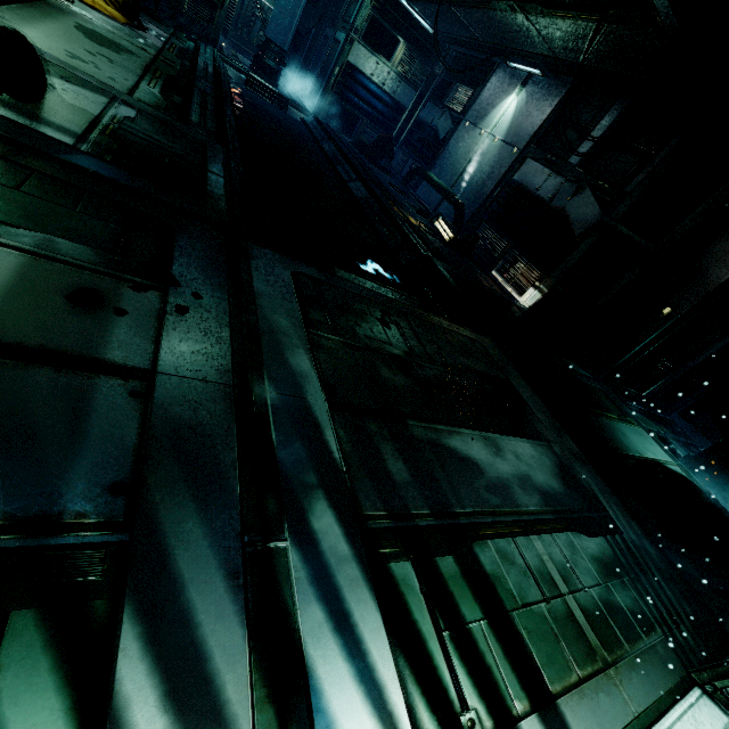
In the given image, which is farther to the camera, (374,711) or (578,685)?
(578,685)

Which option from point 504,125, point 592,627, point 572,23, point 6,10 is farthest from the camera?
point 504,125

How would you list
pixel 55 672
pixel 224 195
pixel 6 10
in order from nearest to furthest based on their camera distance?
pixel 55 672
pixel 224 195
pixel 6 10

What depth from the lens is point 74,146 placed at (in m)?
2.67

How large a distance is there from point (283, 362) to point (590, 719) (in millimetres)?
2275

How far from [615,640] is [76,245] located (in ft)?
12.2

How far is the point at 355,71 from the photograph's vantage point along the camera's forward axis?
43.5ft

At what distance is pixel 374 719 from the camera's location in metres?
1.19

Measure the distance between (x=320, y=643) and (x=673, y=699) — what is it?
85.6 inches

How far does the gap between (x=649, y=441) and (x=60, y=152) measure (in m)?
7.84

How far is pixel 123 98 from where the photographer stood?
392 cm

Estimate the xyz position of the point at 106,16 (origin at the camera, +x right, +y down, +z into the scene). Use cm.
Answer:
(-472, -637, 667)

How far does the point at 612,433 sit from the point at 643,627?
125 inches

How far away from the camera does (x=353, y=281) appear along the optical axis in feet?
12.4

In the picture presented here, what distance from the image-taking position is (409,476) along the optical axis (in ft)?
6.89

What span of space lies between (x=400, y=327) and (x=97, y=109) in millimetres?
3422

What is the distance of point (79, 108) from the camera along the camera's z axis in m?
3.14

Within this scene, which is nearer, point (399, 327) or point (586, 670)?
point (586, 670)

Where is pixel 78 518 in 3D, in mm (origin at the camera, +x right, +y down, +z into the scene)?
(-889, 479, 1131)

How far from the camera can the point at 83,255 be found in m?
1.94

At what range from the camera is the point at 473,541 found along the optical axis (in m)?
2.01

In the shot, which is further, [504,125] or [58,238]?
[504,125]

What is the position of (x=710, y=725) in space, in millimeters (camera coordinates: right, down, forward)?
(1910, 1992, 2014)
